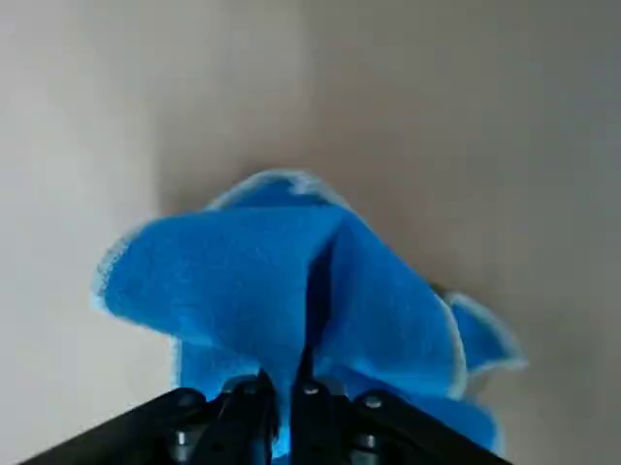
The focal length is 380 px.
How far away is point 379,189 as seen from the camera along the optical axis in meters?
0.150

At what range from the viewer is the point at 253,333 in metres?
0.126

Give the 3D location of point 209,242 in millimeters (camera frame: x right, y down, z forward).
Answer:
(-36, 2, 132)

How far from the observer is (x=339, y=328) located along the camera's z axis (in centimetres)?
14.6

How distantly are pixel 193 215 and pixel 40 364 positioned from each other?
135 millimetres

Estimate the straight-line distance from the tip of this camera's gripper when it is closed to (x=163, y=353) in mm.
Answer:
75

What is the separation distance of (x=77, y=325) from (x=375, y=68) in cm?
17.9

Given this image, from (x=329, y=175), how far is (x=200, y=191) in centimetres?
5.2

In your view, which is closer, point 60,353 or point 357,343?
point 357,343

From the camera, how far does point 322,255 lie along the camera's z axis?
0.489ft

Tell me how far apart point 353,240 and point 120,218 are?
0.098m

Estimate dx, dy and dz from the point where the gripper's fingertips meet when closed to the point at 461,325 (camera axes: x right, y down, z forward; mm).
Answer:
(78, -9, 20)

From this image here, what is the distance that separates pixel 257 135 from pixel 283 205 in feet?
0.097

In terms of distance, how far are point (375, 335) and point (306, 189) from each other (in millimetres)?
64

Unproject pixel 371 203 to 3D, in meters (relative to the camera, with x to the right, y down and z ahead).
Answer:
(0.024, -0.014, 0.153)

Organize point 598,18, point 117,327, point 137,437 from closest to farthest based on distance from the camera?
point 137,437, point 598,18, point 117,327

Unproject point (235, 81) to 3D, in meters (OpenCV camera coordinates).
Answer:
(-0.027, -0.056, 0.134)

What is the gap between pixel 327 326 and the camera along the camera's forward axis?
0.146 m

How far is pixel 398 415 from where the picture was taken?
9.6cm

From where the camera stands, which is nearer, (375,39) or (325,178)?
(375,39)

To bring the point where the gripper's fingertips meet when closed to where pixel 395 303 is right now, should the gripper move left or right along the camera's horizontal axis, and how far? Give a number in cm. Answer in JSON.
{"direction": "right", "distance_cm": 4.2}

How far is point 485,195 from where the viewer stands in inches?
5.93

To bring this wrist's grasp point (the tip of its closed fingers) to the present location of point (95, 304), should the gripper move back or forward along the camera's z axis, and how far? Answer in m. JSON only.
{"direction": "forward", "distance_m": 0.019}

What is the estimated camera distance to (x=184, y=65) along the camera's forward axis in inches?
5.19

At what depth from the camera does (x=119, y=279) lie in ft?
0.408

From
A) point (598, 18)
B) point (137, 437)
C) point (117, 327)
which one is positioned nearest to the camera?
point (137, 437)

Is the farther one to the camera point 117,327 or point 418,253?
point 117,327
